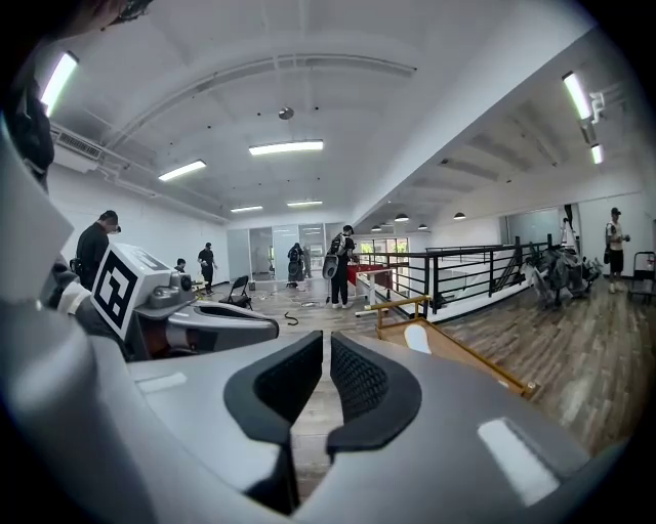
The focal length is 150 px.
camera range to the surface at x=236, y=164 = 341.2 cm
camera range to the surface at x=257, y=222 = 554.2 cm
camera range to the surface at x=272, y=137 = 273.8 cm
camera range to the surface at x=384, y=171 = 276.2 cm
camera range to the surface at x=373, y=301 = 242.6 cm
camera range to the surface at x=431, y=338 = 59.2 cm
